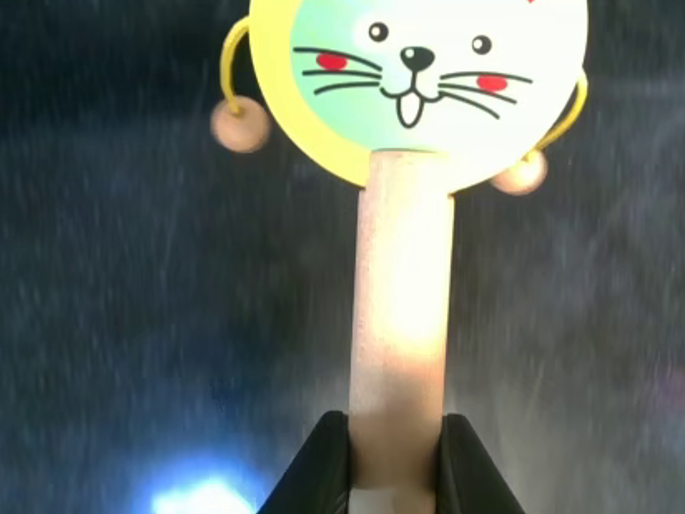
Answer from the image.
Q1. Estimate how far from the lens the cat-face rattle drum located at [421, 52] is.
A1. About 88 mm

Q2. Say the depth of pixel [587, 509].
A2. About 241 mm

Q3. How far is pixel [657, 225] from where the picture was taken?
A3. About 266 mm

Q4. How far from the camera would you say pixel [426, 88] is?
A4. About 89 mm

